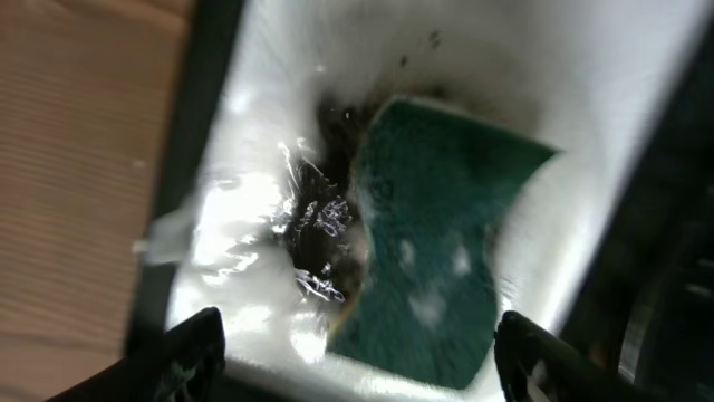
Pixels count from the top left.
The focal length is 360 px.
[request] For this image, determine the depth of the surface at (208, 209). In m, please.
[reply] Roughly 0.177 m from the viewpoint.
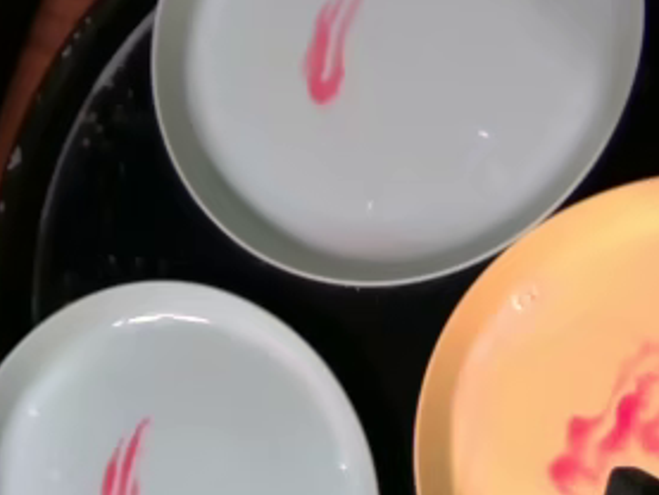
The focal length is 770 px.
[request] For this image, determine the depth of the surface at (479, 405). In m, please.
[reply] Roughly 0.285 m from the viewpoint.
